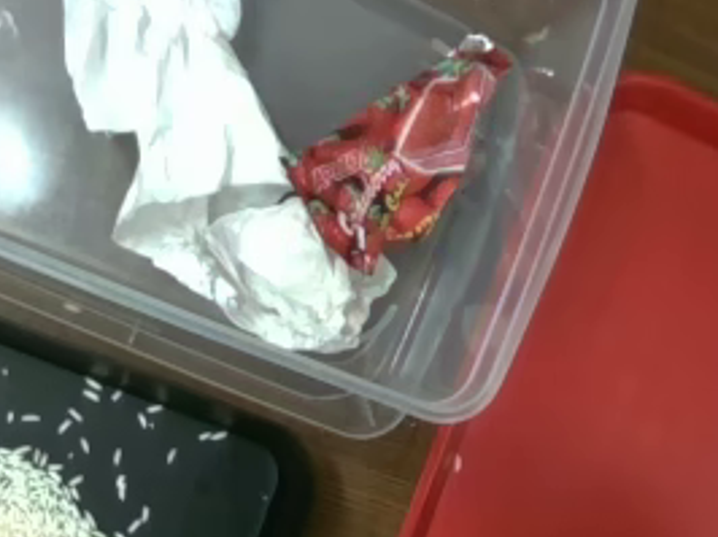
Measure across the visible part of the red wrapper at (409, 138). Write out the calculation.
Actual size ≈ 5.1 cm
Edges: (381, 97), (449, 197)
Size in pixels = √((449 - 381)² + (197 - 97)²) = 121 px
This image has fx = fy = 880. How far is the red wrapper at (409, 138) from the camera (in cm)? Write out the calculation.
Distance = focal length × actual size / size in pixels = 880 × 5.1 / 121 = 37.1 cm
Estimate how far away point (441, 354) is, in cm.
36.9
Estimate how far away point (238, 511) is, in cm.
35.8
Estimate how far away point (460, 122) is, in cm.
37.4
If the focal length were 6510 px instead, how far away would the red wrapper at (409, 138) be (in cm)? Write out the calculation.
Distance = focal length × actual size / size in pixels = 6510 × 5.1 / 121 = 274.4 cm
